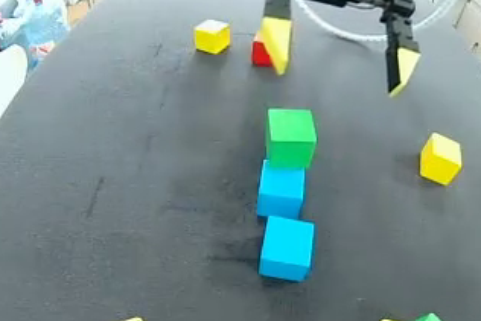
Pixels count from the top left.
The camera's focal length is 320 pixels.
Suppose a bug flipped the camera feed horizontally. Would the yellow cube at (x=443, y=154) then show up to the right or left of the small green cube at (x=291, y=131)?
=> Left
Splitting the image with a vertical line between the yellow cube at (x=443, y=154) and the small blue cube at (x=286, y=245), is the small blue cube at (x=286, y=245) in the left or right part?
=> Left
